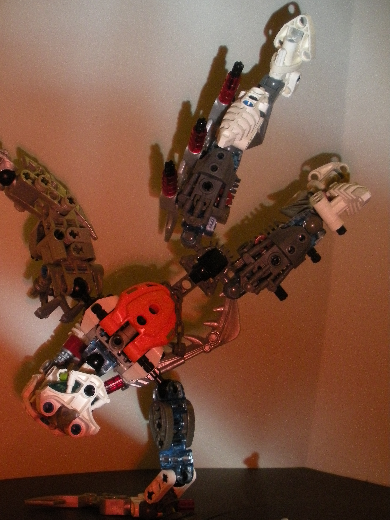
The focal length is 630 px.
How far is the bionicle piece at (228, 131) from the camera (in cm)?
34.3
